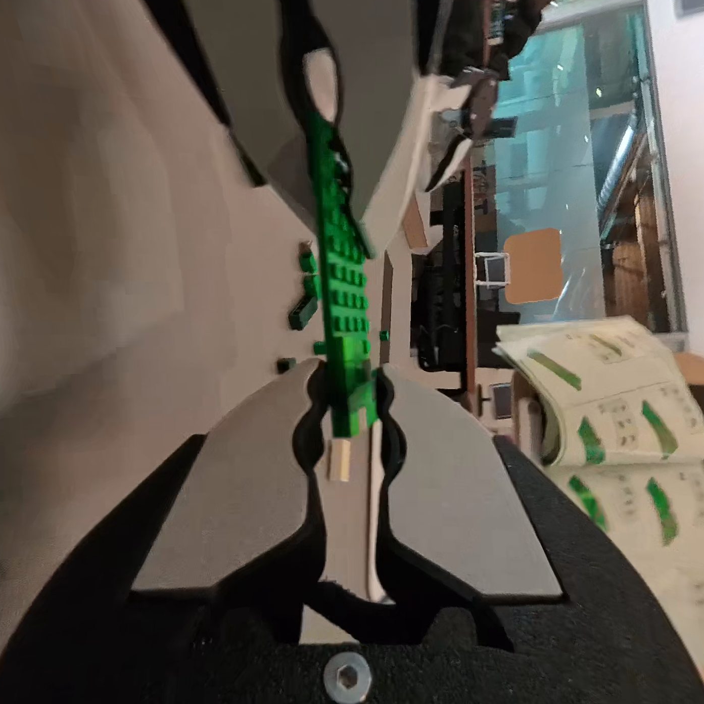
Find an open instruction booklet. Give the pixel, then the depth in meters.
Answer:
[627,411], 0.396 meters

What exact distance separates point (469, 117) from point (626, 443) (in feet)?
1.58

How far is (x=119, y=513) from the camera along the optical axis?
0.07m

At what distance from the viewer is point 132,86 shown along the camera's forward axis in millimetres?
157

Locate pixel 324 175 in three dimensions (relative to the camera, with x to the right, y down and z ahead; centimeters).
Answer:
(-0.8, -5.1, 12.7)

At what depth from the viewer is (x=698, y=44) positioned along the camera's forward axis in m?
4.27

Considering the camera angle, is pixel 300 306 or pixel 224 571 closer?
pixel 224 571

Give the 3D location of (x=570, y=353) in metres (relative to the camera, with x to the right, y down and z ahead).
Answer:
(0.232, 0.005, 0.436)

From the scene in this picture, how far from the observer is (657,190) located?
13.218 ft

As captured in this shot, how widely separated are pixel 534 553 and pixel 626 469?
1.439 ft

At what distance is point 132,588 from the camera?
59 mm

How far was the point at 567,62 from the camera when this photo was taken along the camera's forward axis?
479.3cm

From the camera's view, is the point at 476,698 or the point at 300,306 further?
the point at 300,306

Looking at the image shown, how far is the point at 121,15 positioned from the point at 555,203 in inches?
193.94

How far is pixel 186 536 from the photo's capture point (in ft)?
0.22

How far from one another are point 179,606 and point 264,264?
0.664 ft

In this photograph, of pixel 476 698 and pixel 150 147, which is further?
pixel 150 147

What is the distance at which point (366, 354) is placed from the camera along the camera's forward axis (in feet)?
0.48
